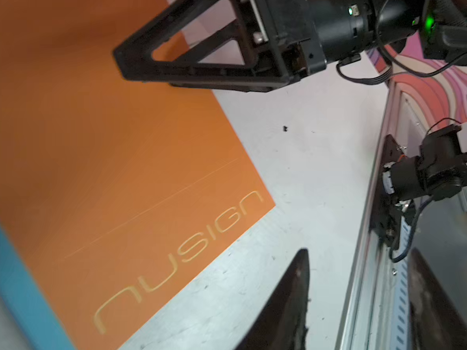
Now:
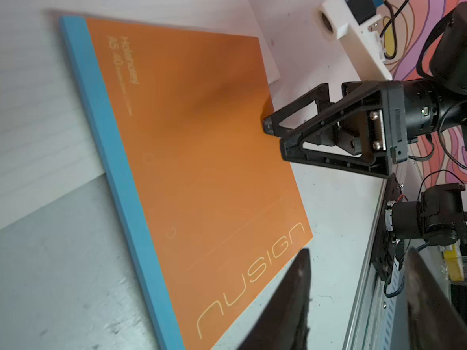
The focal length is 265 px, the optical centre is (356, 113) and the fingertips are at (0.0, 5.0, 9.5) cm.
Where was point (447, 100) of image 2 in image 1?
out of view
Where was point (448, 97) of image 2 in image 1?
out of view
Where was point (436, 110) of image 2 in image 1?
[370, 9]
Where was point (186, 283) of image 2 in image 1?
[72, 271]
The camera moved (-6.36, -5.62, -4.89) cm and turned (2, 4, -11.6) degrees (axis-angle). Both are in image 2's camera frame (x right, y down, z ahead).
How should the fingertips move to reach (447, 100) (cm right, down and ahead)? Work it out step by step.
Match in image 1: out of view, so can't triangulate
Depth ≈ 27.0 cm
Right of the camera = (x - centre x) * depth / focal length = (447 - 356) * 27.0 / 265 = 9.3 cm
Down from the camera = (y - centre y) * depth / focal length = (100 - 113) * 27.0 / 265 = -1.3 cm
Offset = (right, down, depth) - fingertips = (9.3, -1.3, 27.0) - (0.0, 5.0, 9.5) = (9.3, -6.3, 17.5) cm
Would closing now pinch that exact spot? no
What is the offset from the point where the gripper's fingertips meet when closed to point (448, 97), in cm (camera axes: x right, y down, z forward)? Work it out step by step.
Match in image 1: out of view, so can't triangulate
Depth ≈ 27.0 cm
Right of the camera = (x - centre x) * depth / focal length = (448 - 356) * 27.0 / 265 = 9.4 cm
Down from the camera = (y - centre y) * depth / focal length = (97 - 113) * 27.0 / 265 = -1.6 cm
Offset = (right, down, depth) - fingertips = (9.4, -1.6, 27.0) - (0.0, 5.0, 9.5) = (9.4, -6.6, 17.5) cm
Would closing now pinch that exact spot? no
